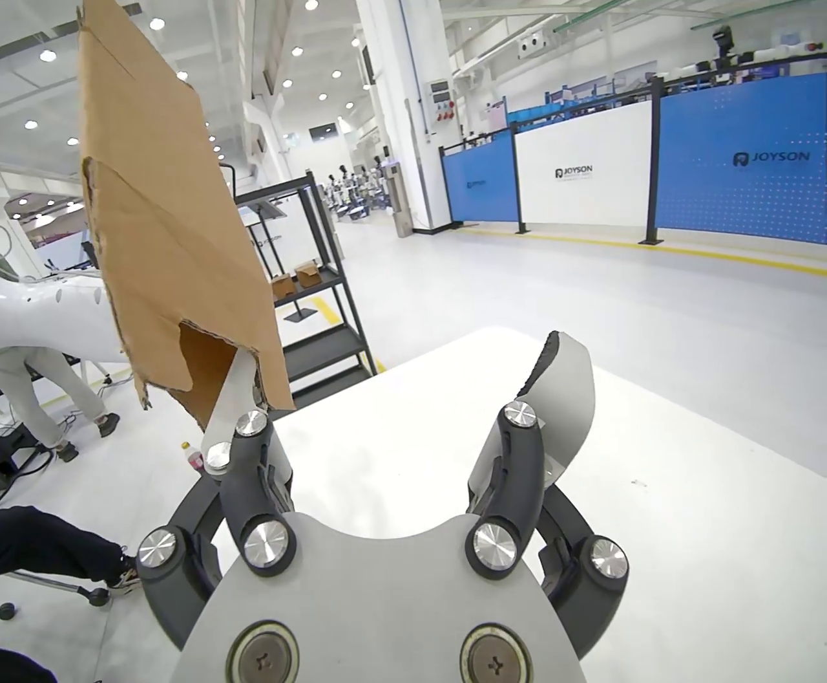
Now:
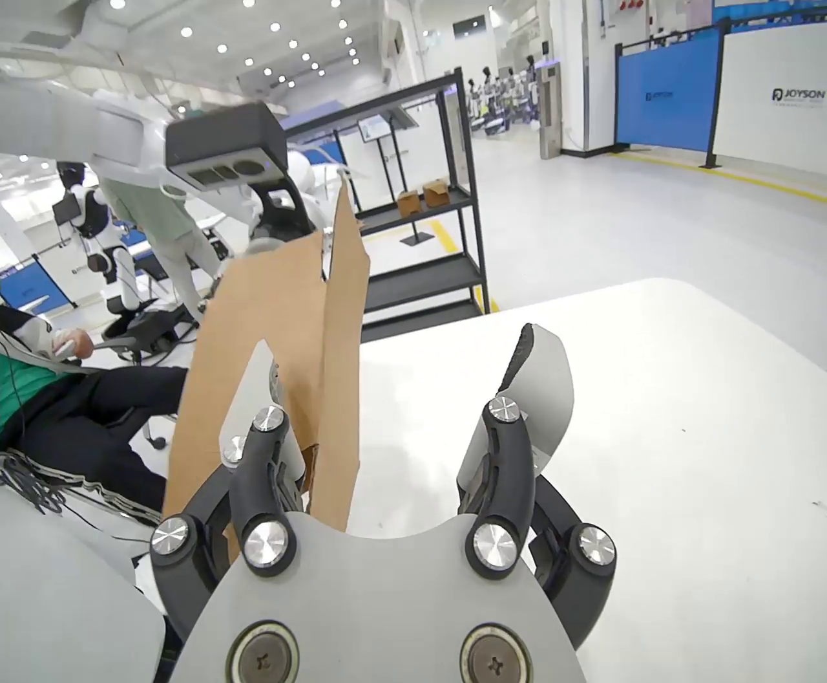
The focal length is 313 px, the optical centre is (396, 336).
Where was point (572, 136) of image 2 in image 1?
[419, 218]
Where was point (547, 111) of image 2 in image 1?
[396, 200]
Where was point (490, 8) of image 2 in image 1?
[339, 117]
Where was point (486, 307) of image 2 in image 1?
[373, 369]
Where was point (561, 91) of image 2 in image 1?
[404, 184]
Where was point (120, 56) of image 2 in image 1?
out of view
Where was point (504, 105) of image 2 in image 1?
[363, 195]
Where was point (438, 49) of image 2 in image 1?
[298, 149]
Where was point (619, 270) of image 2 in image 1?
[478, 320]
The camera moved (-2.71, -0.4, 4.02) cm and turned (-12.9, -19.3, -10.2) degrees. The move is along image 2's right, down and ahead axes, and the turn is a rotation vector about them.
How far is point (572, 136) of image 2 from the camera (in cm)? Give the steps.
Same point in image 1: (419, 218)
Lens distortion: too large to triangulate
Depth by eye ≈ 363.1 cm
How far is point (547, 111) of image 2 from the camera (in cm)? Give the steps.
Same point in image 1: (396, 200)
Lens distortion: too large to triangulate
Depth by eye ≈ 367.6 cm
